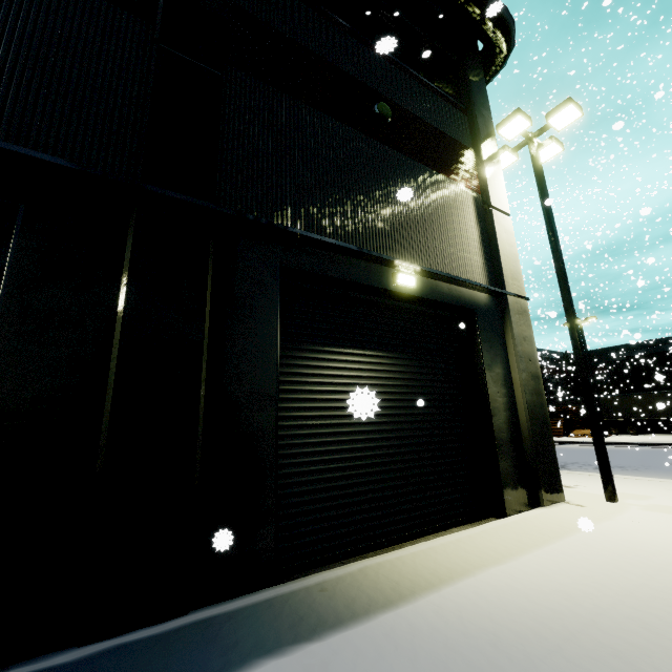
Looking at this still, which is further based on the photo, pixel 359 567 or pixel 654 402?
pixel 654 402

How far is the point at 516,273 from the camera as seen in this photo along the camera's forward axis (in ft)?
29.2

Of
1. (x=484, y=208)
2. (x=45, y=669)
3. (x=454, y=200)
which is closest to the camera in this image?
(x=45, y=669)

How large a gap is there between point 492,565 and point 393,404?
276 cm

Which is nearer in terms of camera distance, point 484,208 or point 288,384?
point 288,384

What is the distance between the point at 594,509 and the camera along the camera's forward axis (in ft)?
22.5

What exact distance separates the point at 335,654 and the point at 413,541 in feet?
11.1

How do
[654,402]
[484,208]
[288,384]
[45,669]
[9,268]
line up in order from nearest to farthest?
[45,669] < [9,268] < [288,384] < [484,208] < [654,402]

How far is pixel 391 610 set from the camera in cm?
345

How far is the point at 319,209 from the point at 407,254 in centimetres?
215

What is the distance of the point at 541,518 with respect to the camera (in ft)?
21.0

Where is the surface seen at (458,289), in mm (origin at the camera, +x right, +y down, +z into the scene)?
(2816, -1076, 7734)

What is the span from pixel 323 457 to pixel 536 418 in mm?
5432

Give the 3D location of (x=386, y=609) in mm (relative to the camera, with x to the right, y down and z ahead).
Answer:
(526, 2825, 3471)

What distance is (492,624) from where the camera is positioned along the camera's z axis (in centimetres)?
314

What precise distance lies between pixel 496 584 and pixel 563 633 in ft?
3.18

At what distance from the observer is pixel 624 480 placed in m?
9.73

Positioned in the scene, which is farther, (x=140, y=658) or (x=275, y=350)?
(x=275, y=350)

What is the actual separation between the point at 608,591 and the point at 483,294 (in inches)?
236

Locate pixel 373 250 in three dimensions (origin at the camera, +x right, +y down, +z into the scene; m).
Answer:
(0.73, -1.67, 6.55)

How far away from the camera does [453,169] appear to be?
8844mm

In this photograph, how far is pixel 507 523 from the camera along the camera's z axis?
616 cm

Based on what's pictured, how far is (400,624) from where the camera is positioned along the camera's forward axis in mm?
3215
